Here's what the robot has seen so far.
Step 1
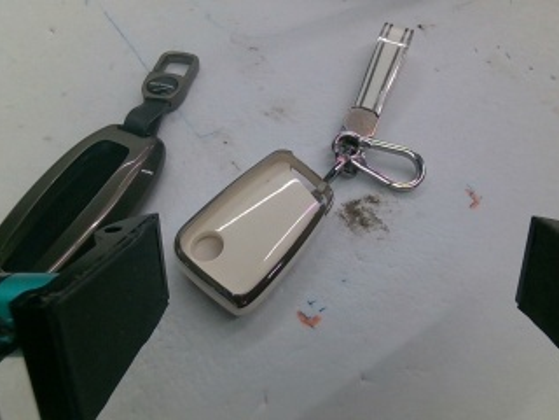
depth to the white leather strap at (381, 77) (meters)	0.201
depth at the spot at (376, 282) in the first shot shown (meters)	0.152
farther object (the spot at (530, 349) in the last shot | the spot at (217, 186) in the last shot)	spot at (217, 186) in the last shot
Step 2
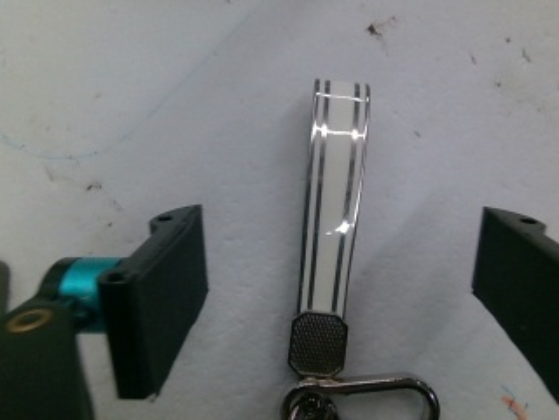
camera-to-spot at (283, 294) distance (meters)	0.120
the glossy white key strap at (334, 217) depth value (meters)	0.114
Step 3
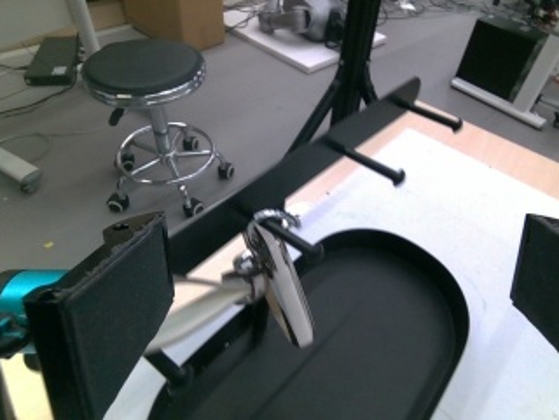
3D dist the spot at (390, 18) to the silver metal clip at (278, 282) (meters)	2.955
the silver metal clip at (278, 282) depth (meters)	0.175
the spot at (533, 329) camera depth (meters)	0.327
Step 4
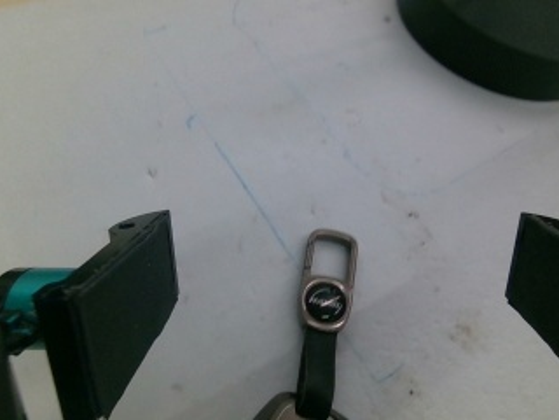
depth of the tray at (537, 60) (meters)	0.194
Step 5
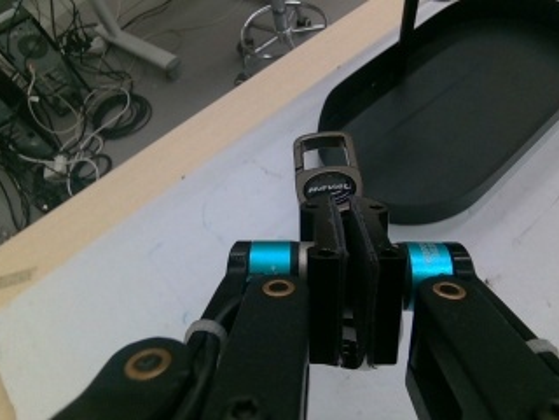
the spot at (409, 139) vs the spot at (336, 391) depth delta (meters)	0.091
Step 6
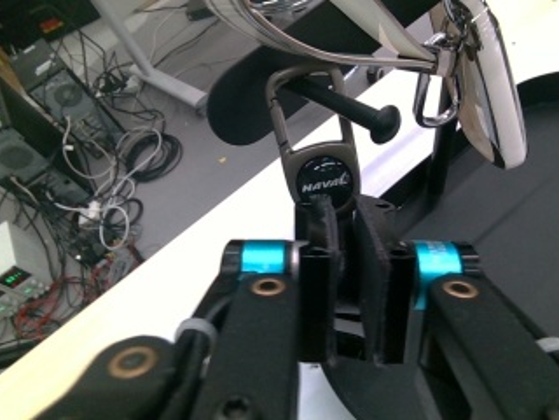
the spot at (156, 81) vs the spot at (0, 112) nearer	spot at (0, 112)
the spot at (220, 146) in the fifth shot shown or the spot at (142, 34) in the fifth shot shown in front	spot at (220, 146) in the fifth shot shown
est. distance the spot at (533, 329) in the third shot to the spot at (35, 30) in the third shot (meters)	1.759
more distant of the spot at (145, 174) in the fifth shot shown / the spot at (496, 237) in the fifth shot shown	spot at (145, 174) in the fifth shot shown
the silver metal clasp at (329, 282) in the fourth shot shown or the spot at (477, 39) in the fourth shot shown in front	silver metal clasp at (329, 282) in the fourth shot shown
